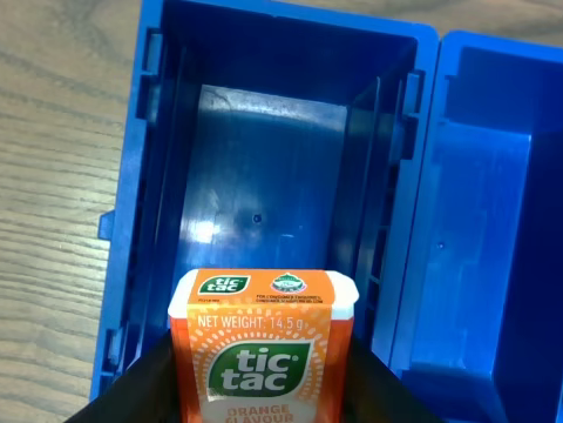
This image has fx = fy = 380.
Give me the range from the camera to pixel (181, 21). About 135 mm.
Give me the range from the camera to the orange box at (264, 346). About 72 mm.
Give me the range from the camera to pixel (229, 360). About 73 mm.
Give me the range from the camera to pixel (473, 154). About 212 mm.
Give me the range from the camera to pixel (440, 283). About 211 mm.
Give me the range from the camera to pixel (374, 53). About 142 mm.
